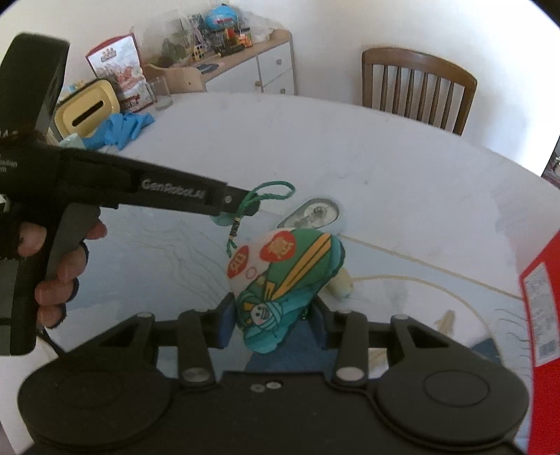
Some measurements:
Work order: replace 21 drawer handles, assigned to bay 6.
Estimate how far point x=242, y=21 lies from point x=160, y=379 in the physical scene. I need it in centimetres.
122.0 cm.
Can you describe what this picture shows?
A black gripper holds a colorful patterned cloth item above a white table, with a hand on a black device at the left and a chair and a cabinet in the background.
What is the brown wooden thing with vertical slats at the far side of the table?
It is the back of a wooden chair.
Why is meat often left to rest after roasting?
Resting helps the meat hold on to more of its juices when it is cut.
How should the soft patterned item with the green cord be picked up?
Grip it gently around its padded body, and keep the cord clear so it doesn't snag.
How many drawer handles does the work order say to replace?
The work order says to replace 21 drawer handles.
